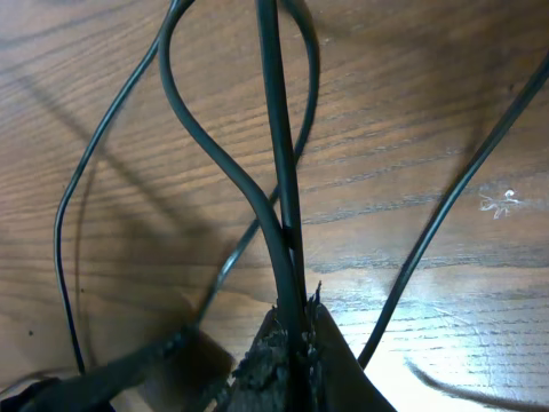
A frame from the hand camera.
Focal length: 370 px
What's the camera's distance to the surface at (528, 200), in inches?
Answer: 6 in
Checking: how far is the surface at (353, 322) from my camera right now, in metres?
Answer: 0.19 m
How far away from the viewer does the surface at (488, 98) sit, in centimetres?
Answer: 15 cm
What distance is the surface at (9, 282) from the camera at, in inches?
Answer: 13 in
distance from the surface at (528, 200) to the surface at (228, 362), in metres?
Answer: 0.19 m
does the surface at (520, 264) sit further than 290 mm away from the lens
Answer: no
